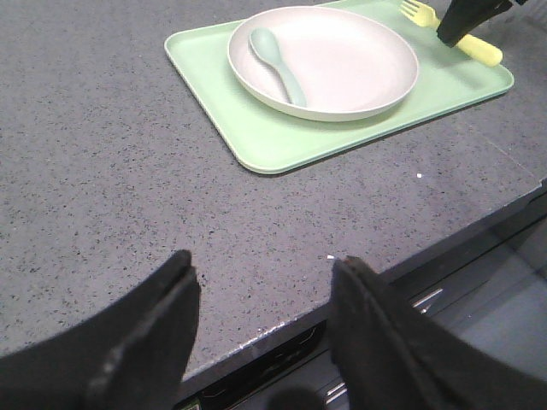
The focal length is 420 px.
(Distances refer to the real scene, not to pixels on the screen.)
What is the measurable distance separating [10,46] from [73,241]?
0.316m

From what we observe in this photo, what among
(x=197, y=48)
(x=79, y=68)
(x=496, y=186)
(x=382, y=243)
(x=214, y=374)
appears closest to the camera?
(x=214, y=374)

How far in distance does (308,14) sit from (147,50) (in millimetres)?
215

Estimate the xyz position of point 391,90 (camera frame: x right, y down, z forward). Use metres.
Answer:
(0.135, -0.111, 0.486)

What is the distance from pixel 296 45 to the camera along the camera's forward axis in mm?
543

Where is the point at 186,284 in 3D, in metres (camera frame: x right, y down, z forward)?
(-0.021, 0.024, 0.101)

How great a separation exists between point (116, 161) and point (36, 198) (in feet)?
0.242

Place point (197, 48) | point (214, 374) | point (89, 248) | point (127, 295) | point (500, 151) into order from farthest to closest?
point (197, 48) → point (500, 151) → point (89, 248) → point (214, 374) → point (127, 295)

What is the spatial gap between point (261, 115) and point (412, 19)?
0.909ft

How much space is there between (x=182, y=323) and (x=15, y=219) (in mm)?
312

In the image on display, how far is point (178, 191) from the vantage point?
0.378 metres

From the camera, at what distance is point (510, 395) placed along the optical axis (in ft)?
0.203

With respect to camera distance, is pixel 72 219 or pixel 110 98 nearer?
pixel 72 219

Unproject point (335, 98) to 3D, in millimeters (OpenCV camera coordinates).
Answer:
(69, -99, 476)

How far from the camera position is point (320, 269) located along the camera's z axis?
335mm

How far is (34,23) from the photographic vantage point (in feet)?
1.797

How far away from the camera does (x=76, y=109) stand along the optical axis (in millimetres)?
442

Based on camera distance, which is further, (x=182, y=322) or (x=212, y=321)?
(x=212, y=321)

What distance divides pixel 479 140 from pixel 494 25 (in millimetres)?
274

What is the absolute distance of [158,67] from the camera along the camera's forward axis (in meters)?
0.501

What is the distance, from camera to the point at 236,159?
0.409 metres

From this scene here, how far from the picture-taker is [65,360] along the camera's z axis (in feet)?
0.221
